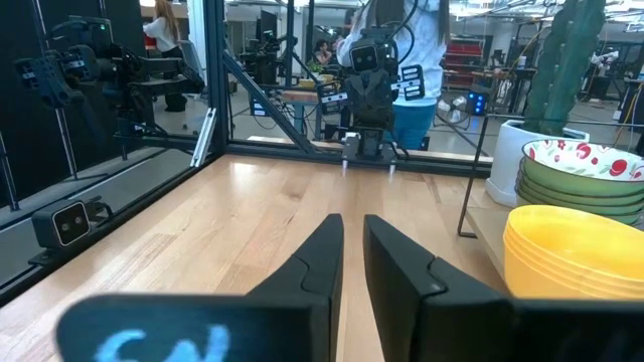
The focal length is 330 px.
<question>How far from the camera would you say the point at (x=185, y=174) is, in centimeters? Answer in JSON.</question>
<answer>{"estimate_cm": 63.6}</answer>
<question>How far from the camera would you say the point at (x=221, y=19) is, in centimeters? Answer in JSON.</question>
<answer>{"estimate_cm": 70.2}</answer>
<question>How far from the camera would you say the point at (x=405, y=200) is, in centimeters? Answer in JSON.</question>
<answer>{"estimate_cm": 57.0}</answer>
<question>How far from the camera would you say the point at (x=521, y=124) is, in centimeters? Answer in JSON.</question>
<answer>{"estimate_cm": 58.2}</answer>
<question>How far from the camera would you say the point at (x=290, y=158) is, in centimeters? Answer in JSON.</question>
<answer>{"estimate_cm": 78.0}</answer>
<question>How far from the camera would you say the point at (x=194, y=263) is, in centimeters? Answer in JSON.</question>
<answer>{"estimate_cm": 37.4}</answer>
